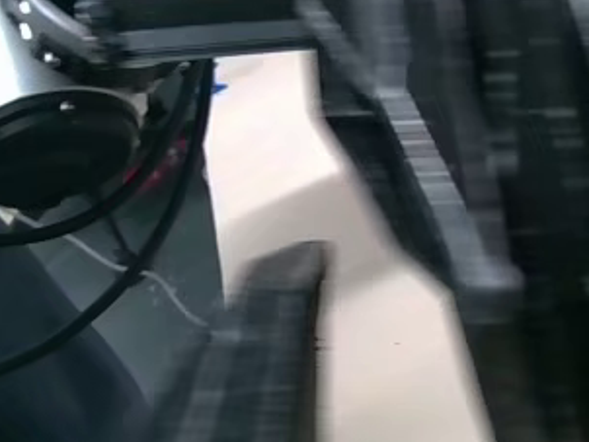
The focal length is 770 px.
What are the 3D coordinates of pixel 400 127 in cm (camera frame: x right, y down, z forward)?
(1.0, -0.9, 7.3)

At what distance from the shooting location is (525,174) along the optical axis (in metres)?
0.07

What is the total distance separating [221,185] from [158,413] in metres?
0.37

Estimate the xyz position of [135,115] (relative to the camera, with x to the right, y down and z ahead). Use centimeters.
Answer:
(-5.6, -3.8, 28.4)

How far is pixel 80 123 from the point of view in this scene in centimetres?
27.2

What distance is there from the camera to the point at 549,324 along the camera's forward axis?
7.1cm

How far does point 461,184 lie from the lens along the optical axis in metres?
0.07

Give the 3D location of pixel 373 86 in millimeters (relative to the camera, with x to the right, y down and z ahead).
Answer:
(8, -14, 78)

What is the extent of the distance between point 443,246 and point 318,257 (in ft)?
0.06

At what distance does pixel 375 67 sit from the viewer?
7.8cm

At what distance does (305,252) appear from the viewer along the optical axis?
8.4 centimetres

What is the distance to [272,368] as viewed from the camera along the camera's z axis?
6.9cm

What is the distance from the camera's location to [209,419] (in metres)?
0.07

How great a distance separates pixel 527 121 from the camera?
0.237 ft
